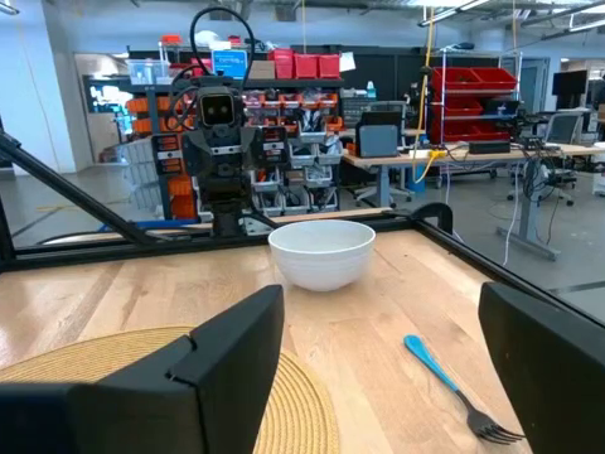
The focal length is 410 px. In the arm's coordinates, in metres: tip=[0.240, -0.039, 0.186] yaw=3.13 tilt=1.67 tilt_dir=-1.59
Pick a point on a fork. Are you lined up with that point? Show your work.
Fork: at (453, 384)
Going straight down, the gripper lands: below the picture
Error right in the picture ≈ 0.083 m
Error up in the picture ≈ 0.218 m
Picture right, in the arm's axes = (cos(yaw), sin(yaw)) = (cos(3.13), sin(3.13)) = (-1.000, 0.012)
Picture up, in the arm's axes = (-sin(yaw), cos(yaw)) = (-0.012, -1.000)
Move = error right × picture right + error up × picture up = 0.083 × (-1.000, 0.012) + 0.218 × (-0.012, -1.000) = (-0.086, -0.217) m
Target = tip + move = (0.240, -0.039) + (-0.086, -0.217) = (0.154, -0.256) m
Length of the move = √((-0.086)² + (-0.217)²) = 0.233 m
Lined up (within 0.02 m)? 0.233 ≥ 0.02, so no
